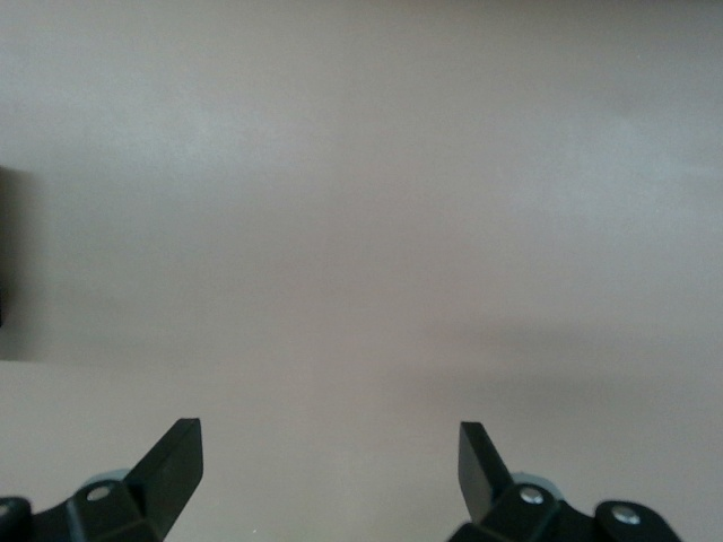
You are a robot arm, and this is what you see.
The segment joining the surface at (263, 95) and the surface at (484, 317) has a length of 40 cm.
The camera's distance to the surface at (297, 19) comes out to 53 cm.
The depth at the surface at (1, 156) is 55 cm.
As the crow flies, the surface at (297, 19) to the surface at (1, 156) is 41 cm.
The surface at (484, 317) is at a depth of 58 cm.
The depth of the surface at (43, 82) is 54 cm.
